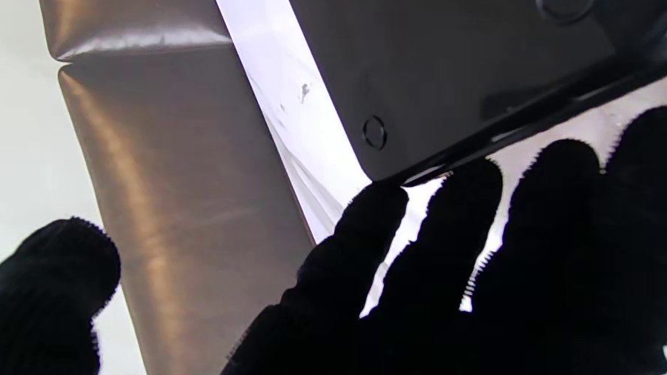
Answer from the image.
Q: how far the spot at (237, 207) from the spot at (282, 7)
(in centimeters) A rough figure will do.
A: 20 cm
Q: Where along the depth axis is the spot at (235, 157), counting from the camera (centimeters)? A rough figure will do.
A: 43 cm
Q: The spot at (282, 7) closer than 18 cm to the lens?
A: No
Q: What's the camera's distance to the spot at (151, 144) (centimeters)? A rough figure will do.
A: 40 cm
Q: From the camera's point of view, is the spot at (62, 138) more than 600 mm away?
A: No
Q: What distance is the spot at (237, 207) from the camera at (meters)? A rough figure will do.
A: 0.42 m
